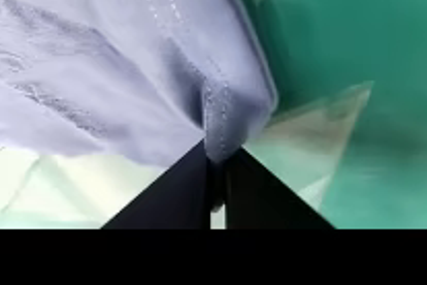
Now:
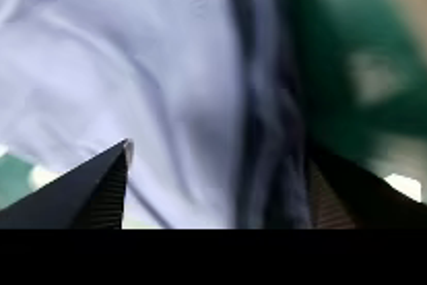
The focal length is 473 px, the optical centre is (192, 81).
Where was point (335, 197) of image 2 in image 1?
on the gripper
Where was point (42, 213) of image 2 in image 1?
on the gripper
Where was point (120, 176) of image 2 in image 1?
on the gripper
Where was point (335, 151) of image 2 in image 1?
on the gripper
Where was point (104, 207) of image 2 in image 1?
on the gripper
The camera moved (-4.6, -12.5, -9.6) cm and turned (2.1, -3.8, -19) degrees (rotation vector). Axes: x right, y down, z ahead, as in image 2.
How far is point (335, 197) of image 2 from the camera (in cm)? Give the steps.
Match in image 1: it moves with the camera, so can't triangulate
Depth by eye ≈ 13.2 cm
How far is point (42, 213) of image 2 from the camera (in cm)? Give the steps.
Match in image 1: it moves with the camera, so can't triangulate
Depth by eye ≈ 11.0 cm
